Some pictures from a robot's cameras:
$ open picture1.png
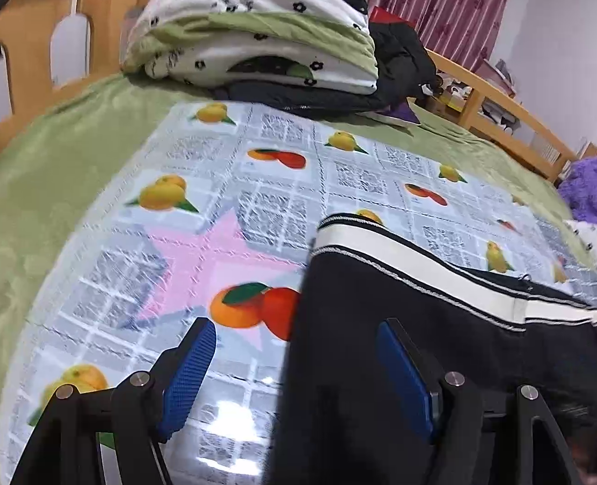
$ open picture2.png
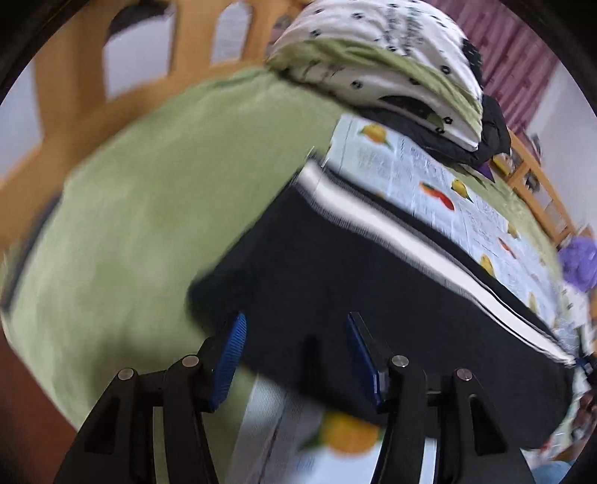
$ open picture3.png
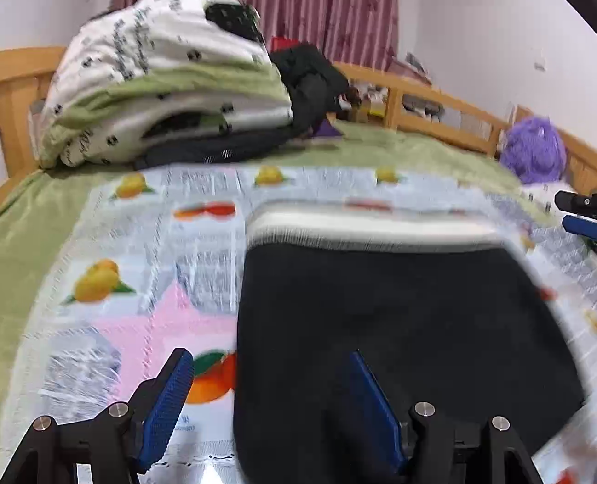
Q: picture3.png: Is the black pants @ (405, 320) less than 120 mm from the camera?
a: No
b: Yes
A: a
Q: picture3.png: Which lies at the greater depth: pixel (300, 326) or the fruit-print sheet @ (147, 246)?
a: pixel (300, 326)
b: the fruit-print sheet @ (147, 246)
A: b
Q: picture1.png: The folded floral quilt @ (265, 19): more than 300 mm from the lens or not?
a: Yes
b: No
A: a
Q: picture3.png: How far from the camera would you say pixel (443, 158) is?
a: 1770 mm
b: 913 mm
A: b
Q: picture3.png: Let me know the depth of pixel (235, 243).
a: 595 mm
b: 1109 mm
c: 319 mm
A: c
